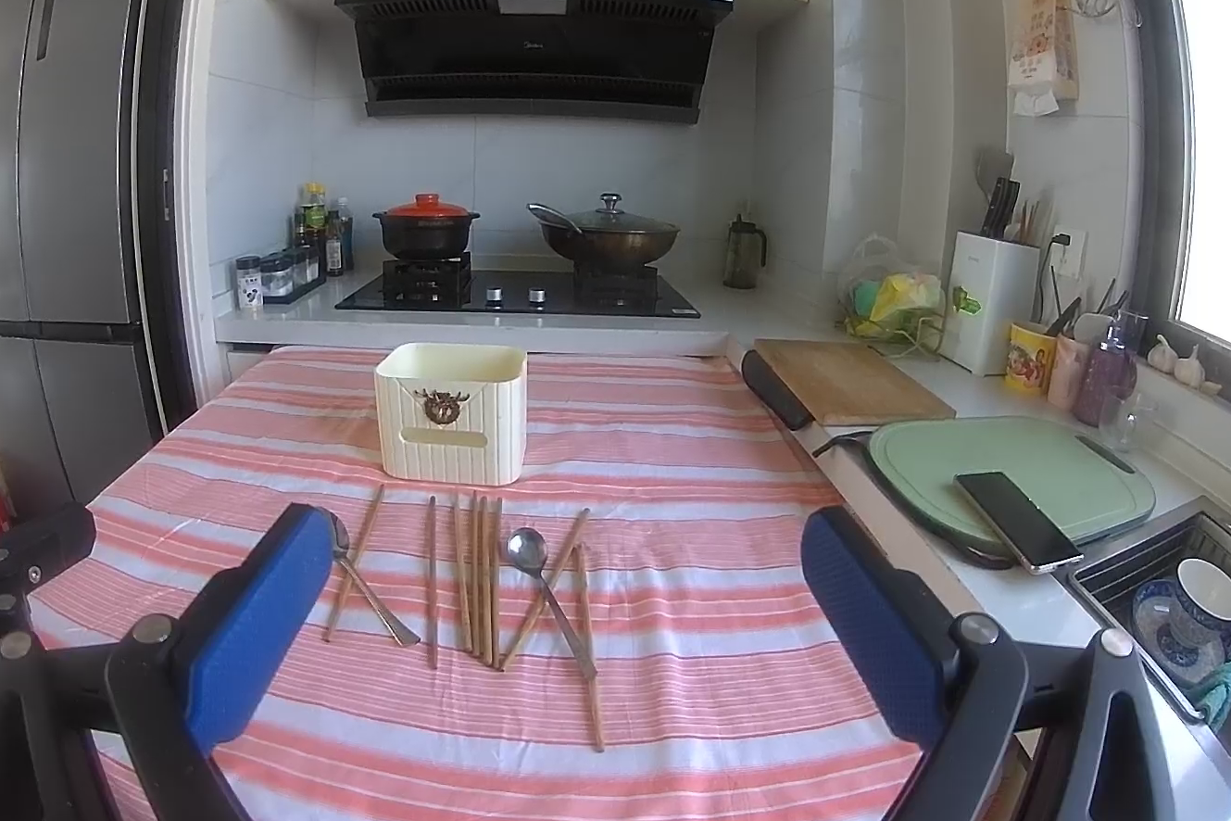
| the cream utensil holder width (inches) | 6.5 |
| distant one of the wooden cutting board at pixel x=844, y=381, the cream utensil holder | wooden cutting board |
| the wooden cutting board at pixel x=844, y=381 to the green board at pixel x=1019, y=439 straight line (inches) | 11.0 |
